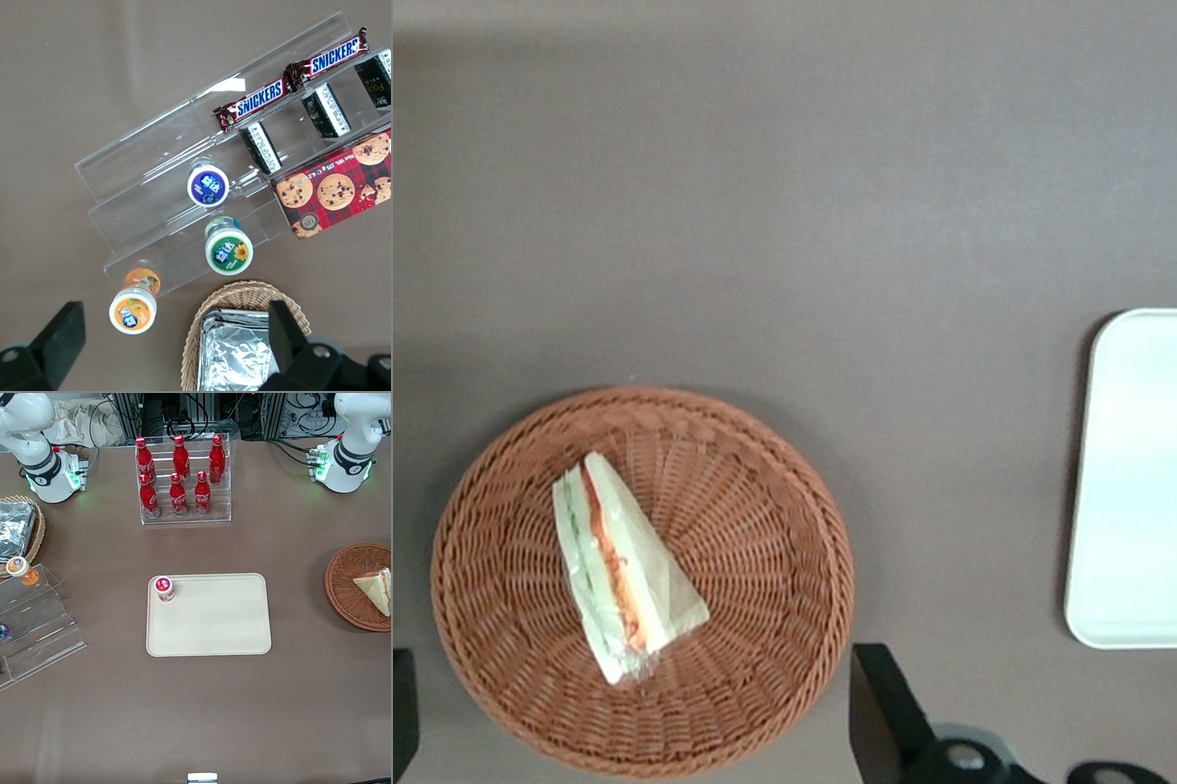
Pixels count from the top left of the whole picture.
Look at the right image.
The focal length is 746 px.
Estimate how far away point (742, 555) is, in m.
0.549
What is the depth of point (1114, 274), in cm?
53.0
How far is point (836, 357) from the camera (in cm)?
53.9
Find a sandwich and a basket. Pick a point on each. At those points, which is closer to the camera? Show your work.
Sandwich: at (621, 573), depth ≈ 46.6 cm
Basket: at (764, 649), depth ≈ 56.6 cm
Depths: 46.6 < 56.6
Closer: sandwich
